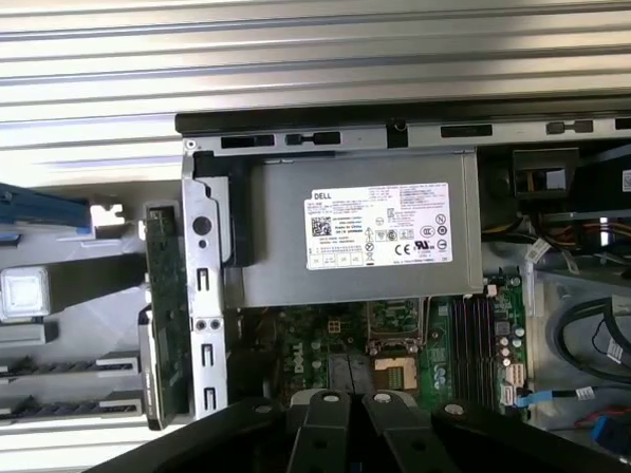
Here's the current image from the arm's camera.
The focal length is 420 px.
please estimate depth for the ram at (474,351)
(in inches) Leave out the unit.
14.3
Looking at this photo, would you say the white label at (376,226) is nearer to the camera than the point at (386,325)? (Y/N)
Y
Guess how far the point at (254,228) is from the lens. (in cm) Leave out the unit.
22.2
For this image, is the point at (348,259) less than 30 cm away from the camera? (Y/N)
Y
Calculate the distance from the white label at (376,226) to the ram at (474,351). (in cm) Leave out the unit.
20.5
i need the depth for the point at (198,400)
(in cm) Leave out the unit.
20.8
